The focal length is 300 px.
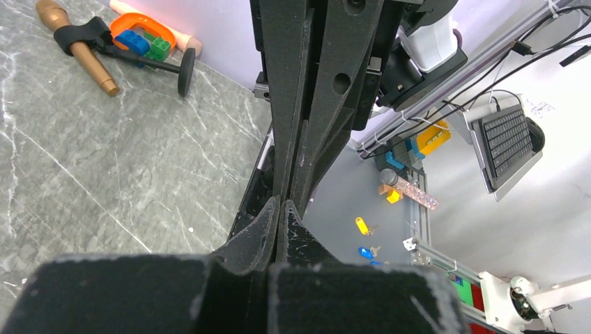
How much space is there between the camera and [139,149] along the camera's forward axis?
59.8 centimetres

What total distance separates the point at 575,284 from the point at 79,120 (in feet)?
4.290

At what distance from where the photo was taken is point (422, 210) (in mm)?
965

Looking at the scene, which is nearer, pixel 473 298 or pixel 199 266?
pixel 199 266

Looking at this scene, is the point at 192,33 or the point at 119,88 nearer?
the point at 119,88

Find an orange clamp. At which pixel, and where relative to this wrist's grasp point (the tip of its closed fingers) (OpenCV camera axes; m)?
(143,31), offset (-0.347, -0.338, 0.545)

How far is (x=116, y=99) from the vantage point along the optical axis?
0.622 metres

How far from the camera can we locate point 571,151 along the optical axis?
1.016m

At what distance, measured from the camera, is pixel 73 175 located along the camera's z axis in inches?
20.37

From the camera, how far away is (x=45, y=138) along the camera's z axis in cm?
52.4

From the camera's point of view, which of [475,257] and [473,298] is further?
[475,257]

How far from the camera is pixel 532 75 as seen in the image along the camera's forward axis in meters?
0.830

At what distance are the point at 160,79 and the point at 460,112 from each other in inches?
26.13

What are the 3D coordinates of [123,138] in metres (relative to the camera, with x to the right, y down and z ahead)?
(-0.339, -0.060, 0.592)

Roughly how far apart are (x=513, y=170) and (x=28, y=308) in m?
0.824

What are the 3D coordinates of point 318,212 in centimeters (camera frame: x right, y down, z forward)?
(6.0, 10.9, 74.9)

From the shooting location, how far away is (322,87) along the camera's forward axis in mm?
136

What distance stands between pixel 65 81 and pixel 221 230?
0.426m
